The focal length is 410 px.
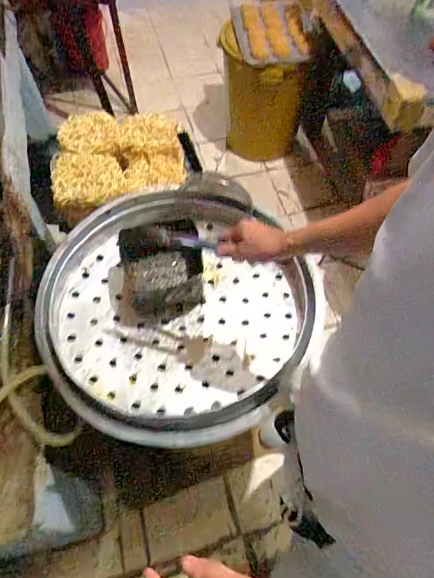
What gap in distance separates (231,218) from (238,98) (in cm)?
106.1

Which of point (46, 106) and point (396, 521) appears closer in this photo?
point (396, 521)

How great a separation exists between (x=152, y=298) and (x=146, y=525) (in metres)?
0.76

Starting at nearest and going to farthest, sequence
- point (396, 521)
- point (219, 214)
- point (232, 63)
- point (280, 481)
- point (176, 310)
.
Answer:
point (396, 521), point (176, 310), point (219, 214), point (280, 481), point (232, 63)

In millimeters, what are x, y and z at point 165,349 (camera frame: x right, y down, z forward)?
(-117, 137, 927)

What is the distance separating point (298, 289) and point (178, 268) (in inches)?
12.02

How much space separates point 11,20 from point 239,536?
1978 mm

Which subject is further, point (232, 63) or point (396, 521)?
point (232, 63)

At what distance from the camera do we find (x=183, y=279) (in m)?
1.02

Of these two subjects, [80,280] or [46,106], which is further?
[46,106]

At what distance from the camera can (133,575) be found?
4.109 feet

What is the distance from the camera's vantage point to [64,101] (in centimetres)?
240.1

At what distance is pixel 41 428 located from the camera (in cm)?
82.7

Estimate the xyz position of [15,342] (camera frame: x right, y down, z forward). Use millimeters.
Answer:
(-417, 110, 845)

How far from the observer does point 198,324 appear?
0.97 metres

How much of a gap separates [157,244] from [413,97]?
37.64 inches

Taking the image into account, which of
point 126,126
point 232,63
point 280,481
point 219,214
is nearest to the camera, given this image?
point 219,214

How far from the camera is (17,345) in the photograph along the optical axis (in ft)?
2.77

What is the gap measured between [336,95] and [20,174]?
1.73 m

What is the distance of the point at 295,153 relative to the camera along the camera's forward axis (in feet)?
7.69

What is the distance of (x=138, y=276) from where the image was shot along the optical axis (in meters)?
1.02

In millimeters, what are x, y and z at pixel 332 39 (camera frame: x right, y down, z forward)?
(572, -1240, 2024)

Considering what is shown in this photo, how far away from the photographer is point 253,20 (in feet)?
6.17
